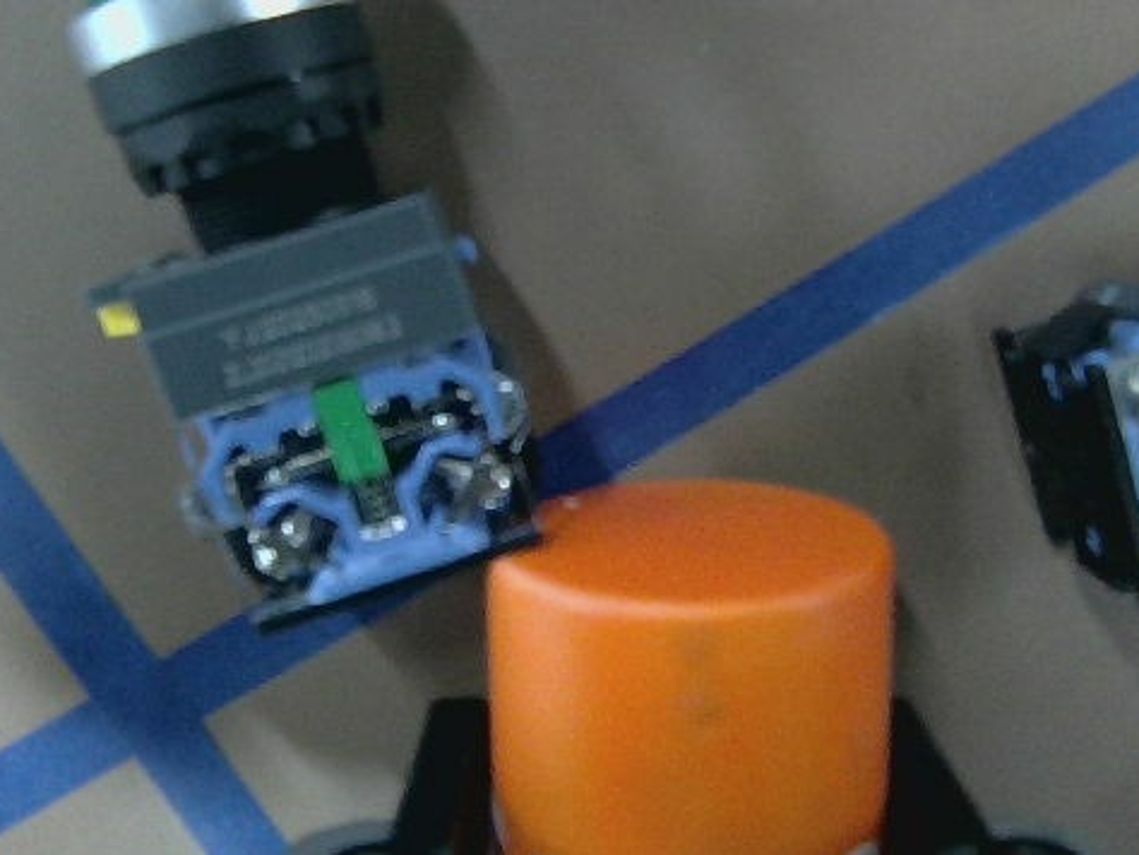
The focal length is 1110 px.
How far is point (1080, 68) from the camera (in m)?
0.160
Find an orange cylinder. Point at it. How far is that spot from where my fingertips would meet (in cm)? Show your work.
Where the fingertips would meet: at (681, 748), depth ≈ 16.0 cm
Orange cylinder: at (690, 695), depth ≈ 11.5 cm
Forward = object depth - fingertip depth = 11.5 - 16.0 = -4.5 cm
Right of the fingertips ≈ -0.2 cm
Down from the fingertips ≈ -2.2 cm
Straight-line distance = √(forward² + right² + down²) = √((-4.5)² + (-0.2)² + (-2.2)²) = 5.0 cm
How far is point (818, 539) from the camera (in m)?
0.132
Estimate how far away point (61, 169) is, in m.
0.145
